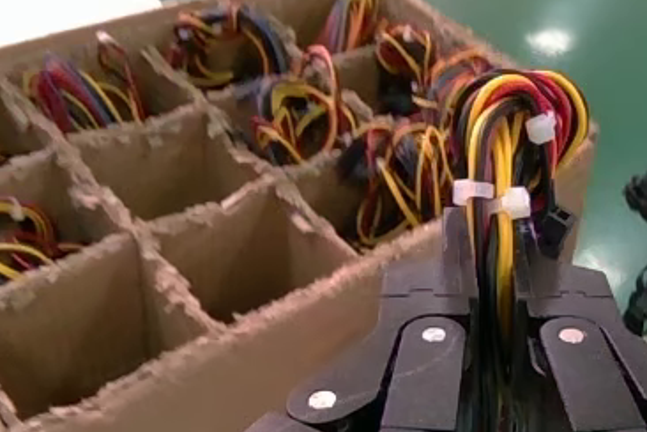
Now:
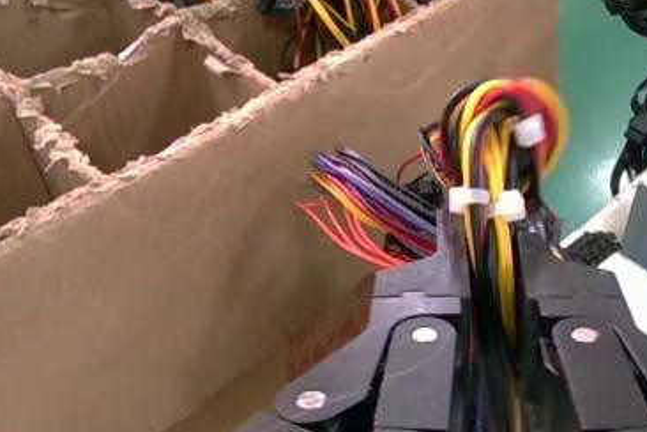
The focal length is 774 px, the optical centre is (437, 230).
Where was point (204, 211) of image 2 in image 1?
[288, 358]
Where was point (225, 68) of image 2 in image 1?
[309, 228]
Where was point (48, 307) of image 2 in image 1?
[161, 431]
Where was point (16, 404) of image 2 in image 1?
out of view
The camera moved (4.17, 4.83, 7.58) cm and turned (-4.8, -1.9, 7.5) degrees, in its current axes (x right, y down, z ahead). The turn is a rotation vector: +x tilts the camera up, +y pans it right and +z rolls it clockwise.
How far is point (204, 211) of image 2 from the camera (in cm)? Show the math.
Match in image 1: (288, 358)
Lens distortion: small
Corrected for the turn = (288, 358) rotated by (4.8, 1.9, -7.5) degrees = (329, 308)
Parallax in x = 329 - 204 = 125 px
Pixels from centre = 329 - 437 = -108 px
Depth = (focal length · move right - pixels from centre · move ahead) / parallax = (774 · 4.17 - (-108) · 7.58) / 125 = (3227.58 - (-818.64)) / 125 = 4046.22 / 125 = 32.4 cm
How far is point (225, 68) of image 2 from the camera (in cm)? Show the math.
Match in image 1: (309, 228)
Lens distortion: small
Corrected for the turn = (309, 228) rotated by (4.8, 1.9, -7.5) degrees = (331, 178)
Parallax in y = 178 - 68 = 110 px
Pixels from centre = 178 - 230 = -52 px
Depth = (focal length · move down - pixels from centre · move ahead) / parallax = (774 · 4.83 - (-52) · 7.58) / 110 = (3738.42 - (-394.16)) / 110 = 4132.58 / 110 = 37.6 cm
